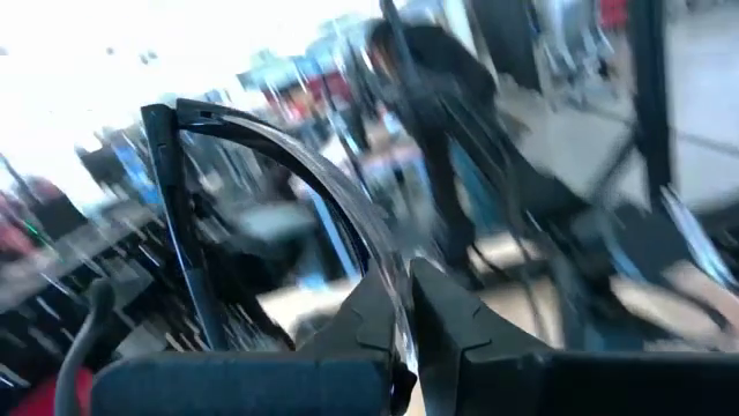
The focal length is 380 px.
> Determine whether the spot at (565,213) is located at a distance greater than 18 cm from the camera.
Yes.
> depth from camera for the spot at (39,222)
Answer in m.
2.886 m.
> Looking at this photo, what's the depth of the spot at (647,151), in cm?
60.9 cm.
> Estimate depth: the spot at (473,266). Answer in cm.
72.7 cm.
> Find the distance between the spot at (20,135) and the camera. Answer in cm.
304.9 cm.
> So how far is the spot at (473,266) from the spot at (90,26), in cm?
388.9 cm.
